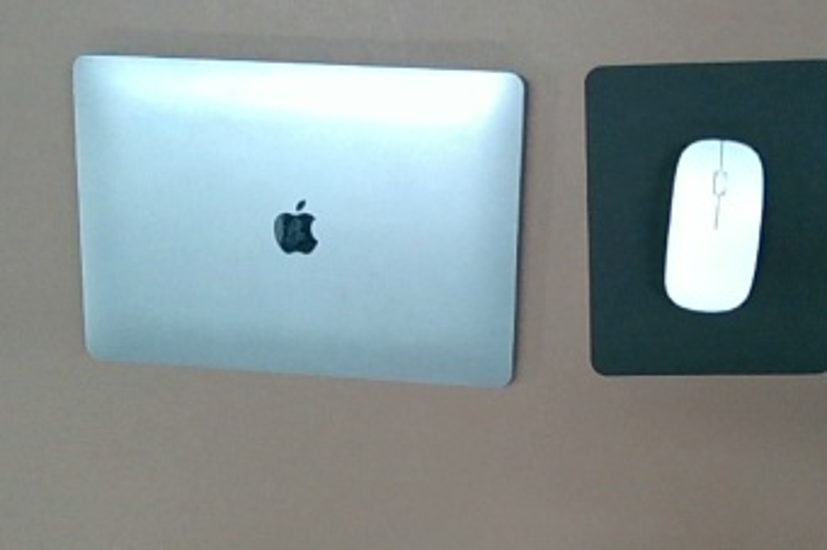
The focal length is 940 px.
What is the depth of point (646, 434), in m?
0.656
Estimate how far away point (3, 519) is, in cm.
70.1
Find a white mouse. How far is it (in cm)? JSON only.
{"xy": [721, 182], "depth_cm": 60.1}
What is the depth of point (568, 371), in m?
0.651
